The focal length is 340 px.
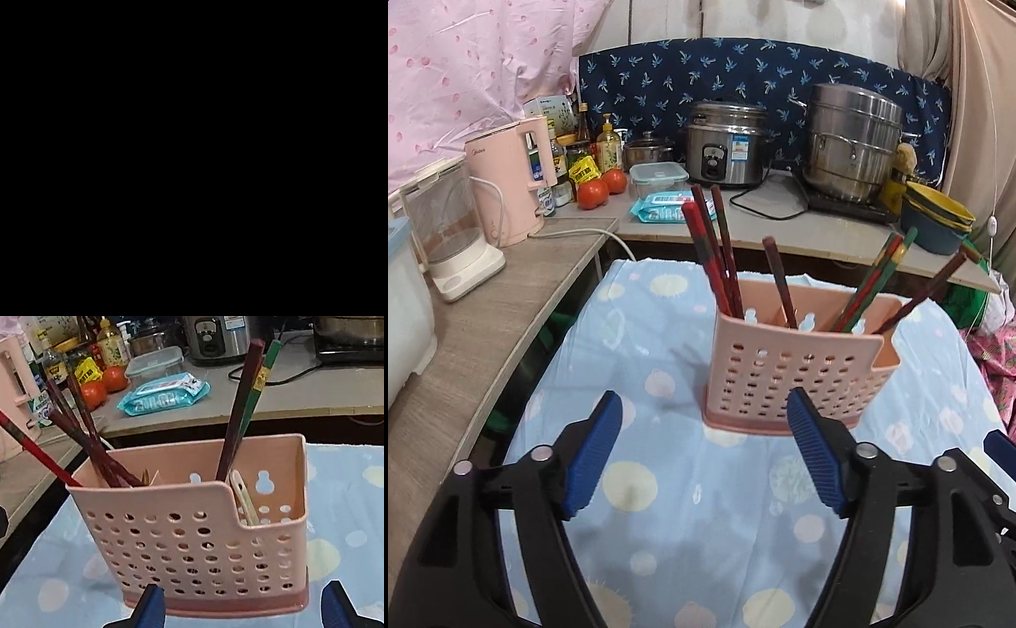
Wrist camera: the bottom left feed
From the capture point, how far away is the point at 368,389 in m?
0.571

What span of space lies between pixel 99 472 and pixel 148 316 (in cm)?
104.0

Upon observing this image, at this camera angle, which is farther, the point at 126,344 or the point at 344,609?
the point at 126,344

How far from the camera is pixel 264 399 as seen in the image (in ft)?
2.044

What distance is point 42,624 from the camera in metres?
0.331

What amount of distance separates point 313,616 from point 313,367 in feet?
1.924

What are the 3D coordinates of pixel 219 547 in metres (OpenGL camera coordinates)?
(0.020, -0.055, -0.248)

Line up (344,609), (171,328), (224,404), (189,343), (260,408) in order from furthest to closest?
(171,328) > (189,343) > (224,404) > (260,408) > (344,609)

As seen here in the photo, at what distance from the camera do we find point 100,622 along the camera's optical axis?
12.49 inches

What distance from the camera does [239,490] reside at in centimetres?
27.7

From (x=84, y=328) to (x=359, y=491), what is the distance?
1.021 meters

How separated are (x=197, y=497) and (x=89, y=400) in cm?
68.8

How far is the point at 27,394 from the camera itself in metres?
0.670

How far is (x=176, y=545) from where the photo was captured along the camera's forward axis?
0.840 ft

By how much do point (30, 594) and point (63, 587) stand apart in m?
0.052

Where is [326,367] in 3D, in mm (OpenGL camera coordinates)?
(297, 244, -710)

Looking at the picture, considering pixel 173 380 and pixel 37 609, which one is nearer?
pixel 37 609

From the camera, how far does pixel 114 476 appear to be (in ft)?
0.996

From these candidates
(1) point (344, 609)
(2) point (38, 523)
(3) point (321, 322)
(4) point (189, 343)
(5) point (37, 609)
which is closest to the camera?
(1) point (344, 609)

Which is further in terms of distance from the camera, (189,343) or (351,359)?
(189,343)

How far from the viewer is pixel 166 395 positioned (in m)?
0.691

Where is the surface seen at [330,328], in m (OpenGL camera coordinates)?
(0.306, 0.339, -0.695)

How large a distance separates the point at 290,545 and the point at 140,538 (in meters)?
0.115
